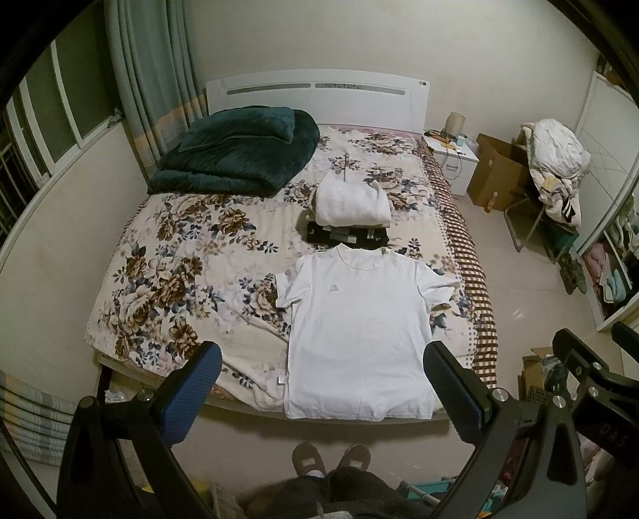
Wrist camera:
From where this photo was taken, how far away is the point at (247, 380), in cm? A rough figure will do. Close to 65 cm.
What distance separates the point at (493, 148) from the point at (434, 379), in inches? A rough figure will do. ~85 in
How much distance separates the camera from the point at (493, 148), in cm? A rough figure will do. Maybe 144 cm.
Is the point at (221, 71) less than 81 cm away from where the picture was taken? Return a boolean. False
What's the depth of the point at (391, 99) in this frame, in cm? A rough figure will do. Its depth is about 148 cm.
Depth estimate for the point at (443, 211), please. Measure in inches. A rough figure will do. 42 in.
